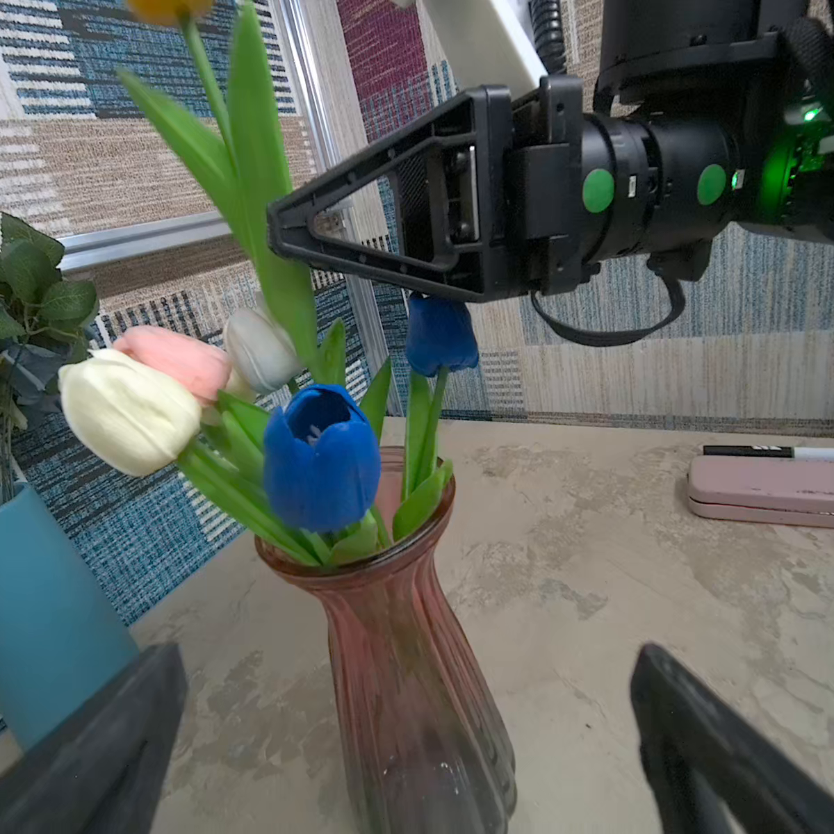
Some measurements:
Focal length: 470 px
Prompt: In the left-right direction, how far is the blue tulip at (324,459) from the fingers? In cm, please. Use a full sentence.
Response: The lateral offset of the blue tulip at (324,459) from the gripper fingertips is 1.9 centimeters left.

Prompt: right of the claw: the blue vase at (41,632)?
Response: no

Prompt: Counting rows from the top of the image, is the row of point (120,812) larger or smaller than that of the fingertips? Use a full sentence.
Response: The row number is larger for point (120,812).

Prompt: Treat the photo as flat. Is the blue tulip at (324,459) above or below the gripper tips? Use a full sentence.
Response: In the photo, the blue tulip at (324,459) is above the gripper tips.

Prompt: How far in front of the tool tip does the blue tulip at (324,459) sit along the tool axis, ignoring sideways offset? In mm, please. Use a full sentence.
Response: Measured along the approach axis, the fingertips are short of the blue tulip at (324,459) by 40 millimeters.

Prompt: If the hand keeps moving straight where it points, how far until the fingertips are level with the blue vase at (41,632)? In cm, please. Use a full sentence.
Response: Measured along the approach axis, the fingertips are short of the blue vase at (41,632) by 18.3 centimeters.

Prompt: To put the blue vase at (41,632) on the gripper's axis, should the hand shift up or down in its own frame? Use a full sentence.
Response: In the gripper frame, pointing straight at the blue vase at (41,632) requires the gripper to move down.

